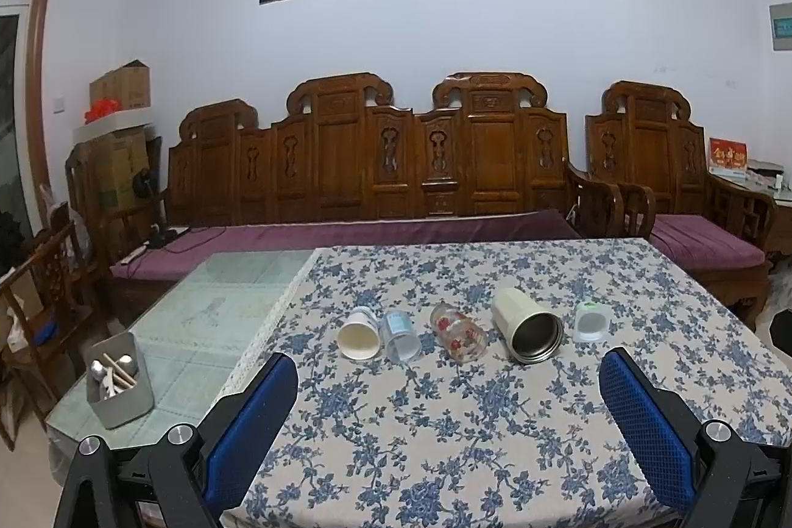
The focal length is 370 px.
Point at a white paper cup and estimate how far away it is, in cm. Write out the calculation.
Pixel: (359, 344)
Edge pixels: (337, 333), (379, 333)
Size in pixels = 379 - 337 = 42 px
Actual size ≈ 6.9 cm
Depth = focal length · actual size / size in pixels = 370 · 6.9 / 42 = 60.8 cm
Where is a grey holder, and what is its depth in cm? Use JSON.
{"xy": [143, 399], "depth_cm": 41.8}
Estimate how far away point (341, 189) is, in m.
1.69
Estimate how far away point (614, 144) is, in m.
1.64
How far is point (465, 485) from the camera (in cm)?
36.7
